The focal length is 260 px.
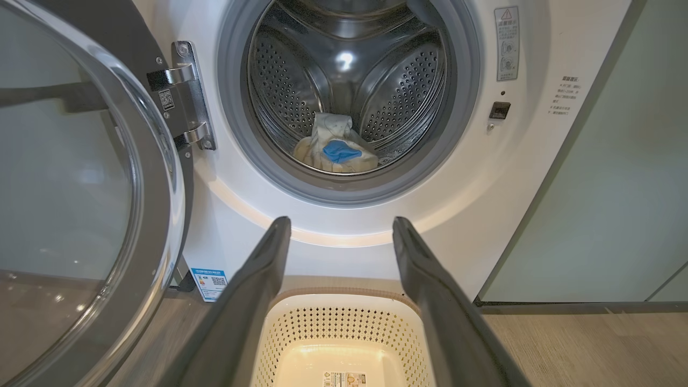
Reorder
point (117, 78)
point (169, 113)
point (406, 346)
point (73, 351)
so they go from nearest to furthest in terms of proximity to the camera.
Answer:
point (117, 78) < point (73, 351) < point (169, 113) < point (406, 346)

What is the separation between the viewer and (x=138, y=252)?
26.2 centimetres

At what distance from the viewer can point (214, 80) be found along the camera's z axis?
12.49 inches

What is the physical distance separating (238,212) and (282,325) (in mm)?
236

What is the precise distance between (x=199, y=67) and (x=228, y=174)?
15.1cm

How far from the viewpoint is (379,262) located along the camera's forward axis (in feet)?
1.572

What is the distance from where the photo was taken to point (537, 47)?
27.9 cm

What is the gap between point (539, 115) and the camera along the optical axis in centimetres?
31.3

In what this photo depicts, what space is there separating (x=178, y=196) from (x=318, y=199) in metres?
0.220

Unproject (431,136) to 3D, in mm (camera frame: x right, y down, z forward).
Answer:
(125, -71, 374)

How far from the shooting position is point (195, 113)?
0.332 m

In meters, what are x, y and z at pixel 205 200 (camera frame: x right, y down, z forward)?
(-0.217, 0.021, 0.409)

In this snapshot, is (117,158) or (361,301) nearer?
(117,158)

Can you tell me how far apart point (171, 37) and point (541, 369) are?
82.9cm

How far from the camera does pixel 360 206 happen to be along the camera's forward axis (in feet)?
1.414

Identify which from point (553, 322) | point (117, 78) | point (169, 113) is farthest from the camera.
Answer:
point (553, 322)

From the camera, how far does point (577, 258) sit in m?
0.464

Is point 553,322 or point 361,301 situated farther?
point 553,322

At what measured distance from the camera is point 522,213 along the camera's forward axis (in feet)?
1.326

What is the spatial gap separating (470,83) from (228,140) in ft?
1.051

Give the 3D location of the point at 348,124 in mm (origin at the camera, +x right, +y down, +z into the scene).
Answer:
(10, -138, 590)

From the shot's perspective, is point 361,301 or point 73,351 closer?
point 73,351

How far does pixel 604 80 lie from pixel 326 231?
0.425 m
